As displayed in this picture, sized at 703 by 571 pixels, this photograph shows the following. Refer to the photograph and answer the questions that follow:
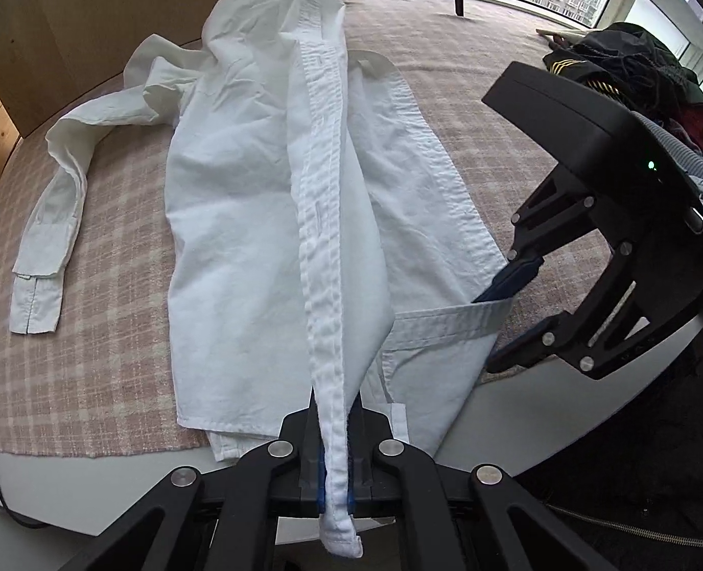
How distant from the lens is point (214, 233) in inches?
8.03

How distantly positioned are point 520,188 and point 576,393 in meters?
0.176

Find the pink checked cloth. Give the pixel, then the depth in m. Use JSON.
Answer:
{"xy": [101, 366], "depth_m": 0.175}

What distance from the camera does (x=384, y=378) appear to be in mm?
182

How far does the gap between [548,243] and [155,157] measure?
32.7 centimetres

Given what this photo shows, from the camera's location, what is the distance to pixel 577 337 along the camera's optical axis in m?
0.117

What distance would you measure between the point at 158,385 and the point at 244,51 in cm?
31.0

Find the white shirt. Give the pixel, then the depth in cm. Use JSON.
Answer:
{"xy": [239, 243], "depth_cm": 20.6}

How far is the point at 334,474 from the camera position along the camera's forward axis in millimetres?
77

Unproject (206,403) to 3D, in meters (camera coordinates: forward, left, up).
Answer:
(0.169, 0.090, -0.073)

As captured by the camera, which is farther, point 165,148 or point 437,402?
point 165,148

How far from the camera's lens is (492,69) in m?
0.306

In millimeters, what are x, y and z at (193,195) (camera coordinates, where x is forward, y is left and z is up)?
(214, 121, 71)

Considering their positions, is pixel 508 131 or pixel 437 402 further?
pixel 508 131

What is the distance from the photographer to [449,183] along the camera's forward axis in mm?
233

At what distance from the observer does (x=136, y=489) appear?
0.146 m

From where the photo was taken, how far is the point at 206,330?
185mm

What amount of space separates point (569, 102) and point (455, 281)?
0.460 ft

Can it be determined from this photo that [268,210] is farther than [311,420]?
Yes
